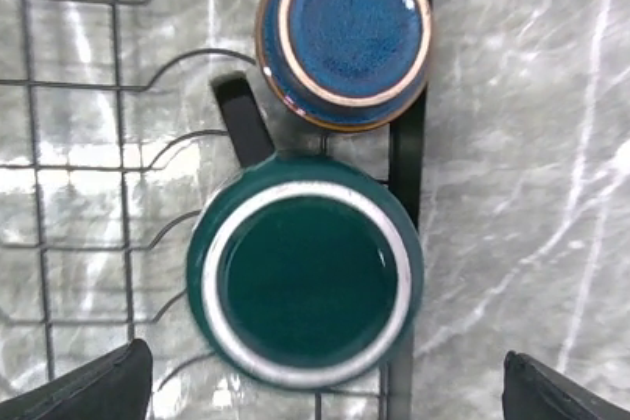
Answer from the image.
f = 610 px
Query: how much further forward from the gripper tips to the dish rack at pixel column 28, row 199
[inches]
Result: Looks like 5.3in.
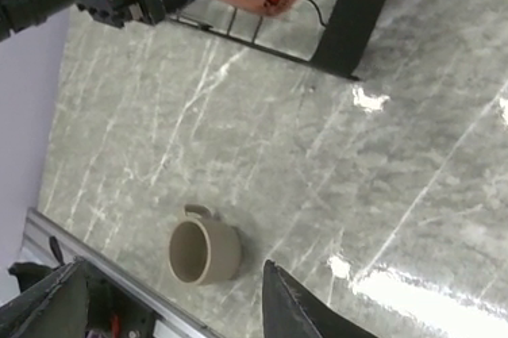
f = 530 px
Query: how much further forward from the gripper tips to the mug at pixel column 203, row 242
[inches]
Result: Looks like 9.3in.
